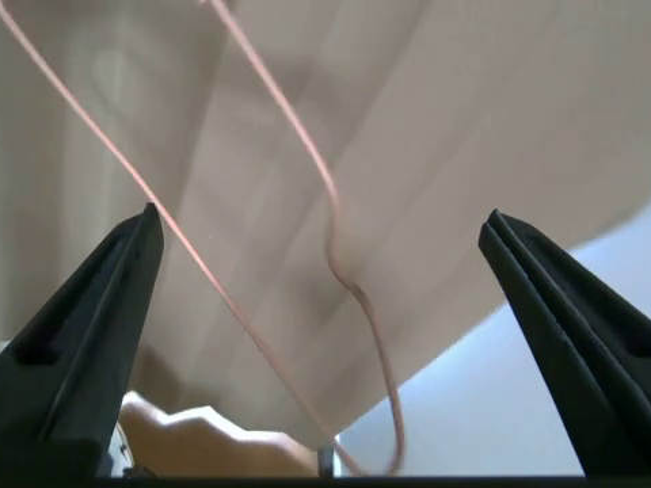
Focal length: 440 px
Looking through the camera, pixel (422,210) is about 24 in away.
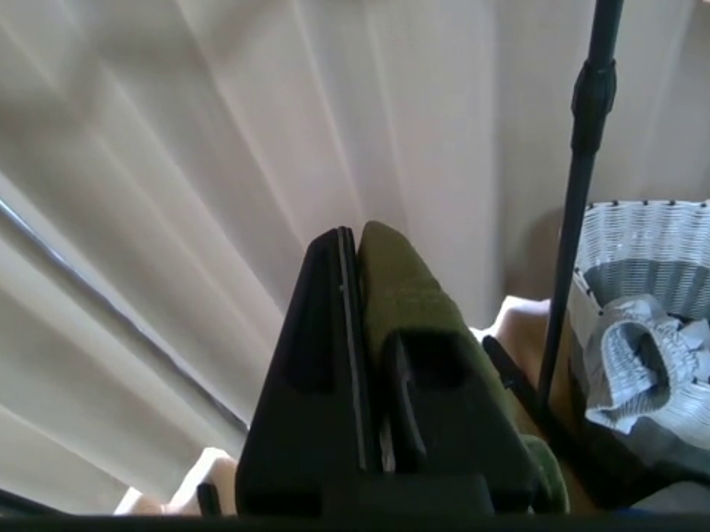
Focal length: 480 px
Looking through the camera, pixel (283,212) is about 30 in away.
